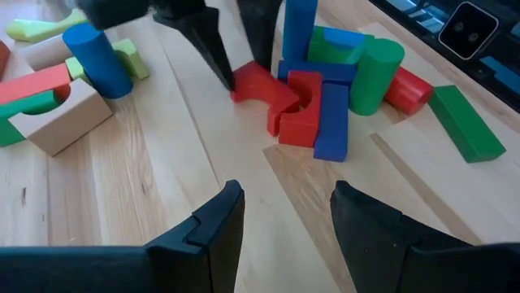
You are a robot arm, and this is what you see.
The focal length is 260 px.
[request] State the gripper-frame displacement from the fingertips to the blue bar block located at x=87, y=43.
[a] 14.9 centimeters right, 6.3 centimeters down and 12.4 centimeters forward
[b] 14.9 centimeters right, 6.3 centimeters up and 12.4 centimeters forward
[c] 14.9 centimeters left, 6.3 centimeters down and 12.4 centimeters forward
[d] 14.9 centimeters left, 6.3 centimeters up and 12.4 centimeters forward
[reply] d
[request] Would a 16 centimeters advance of the TCP along its approach vector fall short of the red block located at x=301, y=122?
[a] Yes
[b] No
[reply] b
[request] How far do the fingertips need to slide left or right to match up with the red block located at x=301, y=122?
[reply] 1.8 centimeters right
